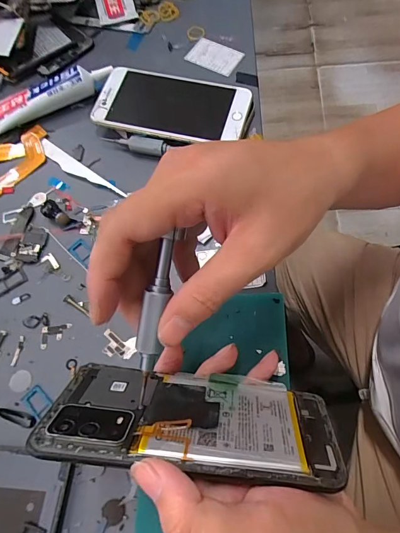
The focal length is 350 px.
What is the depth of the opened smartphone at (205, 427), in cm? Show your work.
Opposite edges: (30, 433), (347, 474)
Real span across the line of sight ≈ 18.6 cm
Span in pixels = √((347 - 30)² + (474 - 433)²) = 320 px
Depth = focal length · real span / span in pixels = 350 · 18.6 / 320 = 20.3 cm
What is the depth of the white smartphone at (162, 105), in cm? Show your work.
Opposite edges: (97, 96), (250, 123)
Real span across the line of sight ≈ 16.1 cm
Span in pixels = √((250 - 97)² + (123 - 96)²) = 155 px
Depth = focal length · real span / span in pixels = 350 · 16.1 / 155 = 36.4 cm
